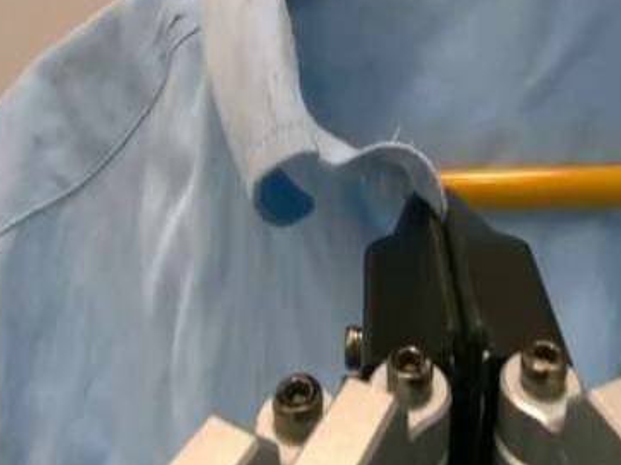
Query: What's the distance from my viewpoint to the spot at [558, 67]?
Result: 18.6 centimeters
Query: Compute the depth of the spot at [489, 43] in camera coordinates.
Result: 19.4 centimeters
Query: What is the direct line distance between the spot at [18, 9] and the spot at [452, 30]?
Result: 39.9 centimeters
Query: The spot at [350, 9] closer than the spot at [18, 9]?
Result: Yes
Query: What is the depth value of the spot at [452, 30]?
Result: 19.8 centimeters
